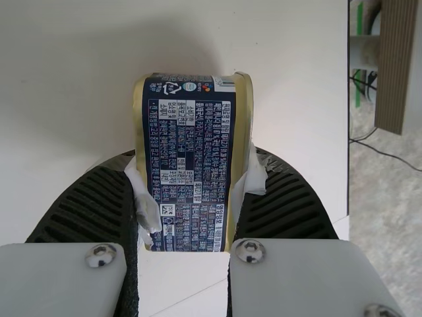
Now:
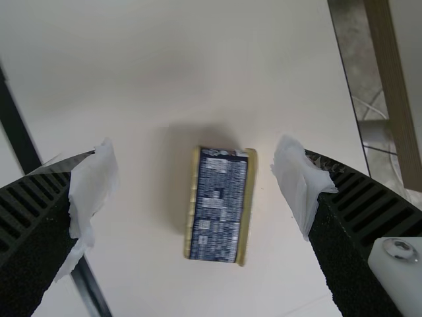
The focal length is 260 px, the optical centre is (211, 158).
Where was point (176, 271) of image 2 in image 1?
hidden
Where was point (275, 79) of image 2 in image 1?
out of view
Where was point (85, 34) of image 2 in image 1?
out of view
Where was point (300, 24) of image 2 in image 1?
out of view
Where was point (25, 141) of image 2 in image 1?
out of view
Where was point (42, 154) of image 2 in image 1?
out of view
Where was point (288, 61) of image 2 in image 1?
out of view
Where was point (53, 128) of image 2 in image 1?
out of view
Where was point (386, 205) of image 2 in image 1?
on the gripper
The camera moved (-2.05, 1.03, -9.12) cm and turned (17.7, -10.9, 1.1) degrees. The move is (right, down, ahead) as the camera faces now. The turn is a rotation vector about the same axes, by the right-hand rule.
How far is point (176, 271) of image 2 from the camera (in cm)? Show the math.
Match in image 1: hidden, so can't triangulate
Depth by eye ≈ 25.8 cm
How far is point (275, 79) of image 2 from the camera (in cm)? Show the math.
Match in image 1: out of view, so can't triangulate
Depth by eye ≈ 24.7 cm
